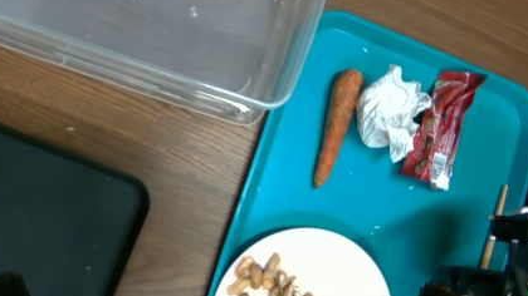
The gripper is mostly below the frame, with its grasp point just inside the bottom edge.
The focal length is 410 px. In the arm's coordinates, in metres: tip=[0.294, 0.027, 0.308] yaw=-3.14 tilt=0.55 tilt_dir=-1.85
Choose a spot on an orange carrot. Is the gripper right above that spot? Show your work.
Orange carrot: pixel (347, 85)
Spot straight below the gripper: (169, 205)
Offset right in the picture ≈ 0.173 m
Offset up in the picture ≈ 0.121 m
Picture right, in the arm's axes = (cos(yaw), sin(yaw)) = (cos(-3.14), sin(-3.14)) = (-1.000, -0.002)
Picture up, in the arm's axes = (-sin(yaw), cos(yaw)) = (0.002, -1.000)
Move = offset right × picture right + offset up × picture up = 0.173 × (-1.000, -0.002) + 0.121 × (0.002, -1.000) = (-0.173, -0.121) m
New position = tip + move = (0.294, 0.027) + (-0.173, -0.121) = (0.121, -0.094) m
Length of the move = √((-0.173)² + (-0.121)²) = 0.211 m
Lined up (within 0.02 m)? 0.211 ≥ 0.02, so no
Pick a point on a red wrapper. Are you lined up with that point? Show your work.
Red wrapper: pixel (429, 161)
Spot straight below the gripper: (169, 205)
Offset right in the picture ≈ 0.264 m
Offset up in the picture ≈ 0.047 m
Picture right, in the arm's axes = (cos(yaw), sin(yaw)) = (cos(-3.14), sin(-3.14)) = (-1.000, -0.002)
Picture up, in the arm's axes = (-sin(yaw), cos(yaw)) = (0.002, -1.000)
Move = offset right × picture right + offset up × picture up = 0.264 × (-1.000, -0.002) + 0.047 × (0.002, -1.000) = (-0.264, -0.048) m
New position = tip + move = (0.294, 0.027) + (-0.264, -0.048) = (0.030, -0.021) m
Length of the move = √((-0.264)² + (-0.048)²) = 0.268 m
Lined up (within 0.02 m)? 0.268 ≥ 0.02, so no
